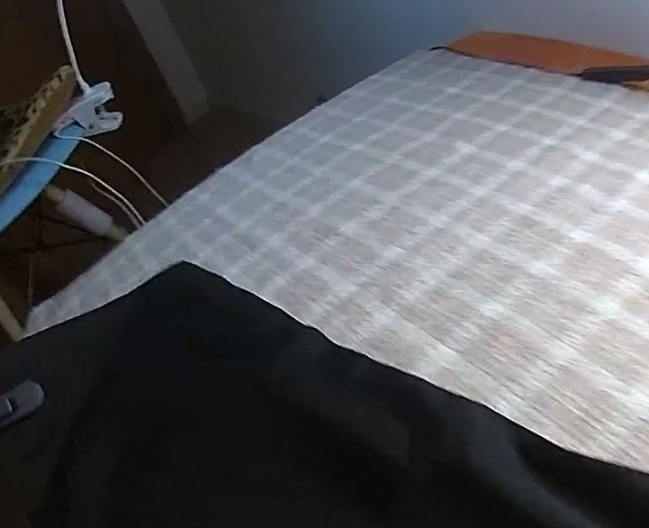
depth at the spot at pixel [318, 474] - 24 cm
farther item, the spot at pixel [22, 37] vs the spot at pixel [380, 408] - The spot at pixel [22, 37]
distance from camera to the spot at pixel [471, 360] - 28 cm
